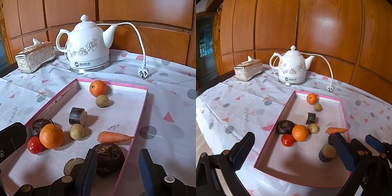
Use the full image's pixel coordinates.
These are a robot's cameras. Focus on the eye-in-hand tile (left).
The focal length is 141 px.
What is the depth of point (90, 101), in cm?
31.3
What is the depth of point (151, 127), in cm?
25.0
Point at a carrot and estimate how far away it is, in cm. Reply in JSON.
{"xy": [115, 137], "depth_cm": 21.4}
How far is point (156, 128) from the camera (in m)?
0.249
